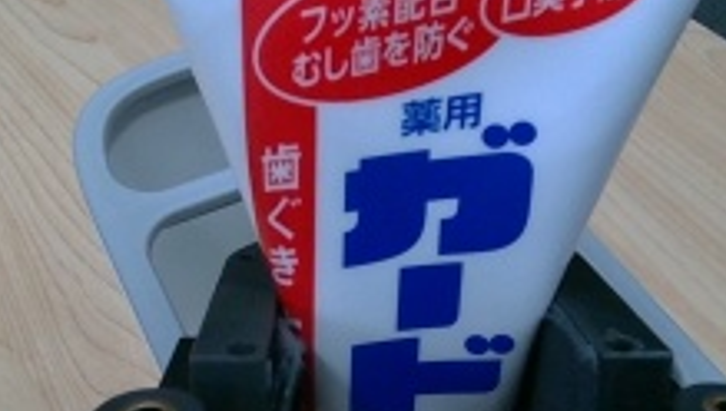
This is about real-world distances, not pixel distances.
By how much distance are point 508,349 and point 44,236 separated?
0.22 metres

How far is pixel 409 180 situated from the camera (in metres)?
0.07

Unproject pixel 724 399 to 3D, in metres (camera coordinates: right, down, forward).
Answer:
(0.035, 0.019, 0.070)

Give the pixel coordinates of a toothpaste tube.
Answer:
(435, 177)

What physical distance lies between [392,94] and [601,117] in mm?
20

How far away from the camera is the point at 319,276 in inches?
2.96

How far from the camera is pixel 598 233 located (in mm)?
279

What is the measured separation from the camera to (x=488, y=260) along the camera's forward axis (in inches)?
2.95

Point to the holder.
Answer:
(140,177)

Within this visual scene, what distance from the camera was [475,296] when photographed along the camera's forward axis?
0.08 m

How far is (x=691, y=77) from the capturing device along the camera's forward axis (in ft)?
1.12

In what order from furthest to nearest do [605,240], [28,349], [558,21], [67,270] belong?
1. [605,240]
2. [67,270]
3. [28,349]
4. [558,21]

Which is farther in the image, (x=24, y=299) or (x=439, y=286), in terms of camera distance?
(x=24, y=299)

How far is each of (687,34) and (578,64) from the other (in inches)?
13.25

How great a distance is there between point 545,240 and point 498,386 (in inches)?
0.79

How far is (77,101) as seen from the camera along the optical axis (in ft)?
0.99

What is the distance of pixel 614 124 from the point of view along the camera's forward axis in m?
0.07

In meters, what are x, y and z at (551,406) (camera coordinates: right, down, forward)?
(0.021, 0.023, 0.081)

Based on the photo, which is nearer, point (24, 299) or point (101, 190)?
point (101, 190)
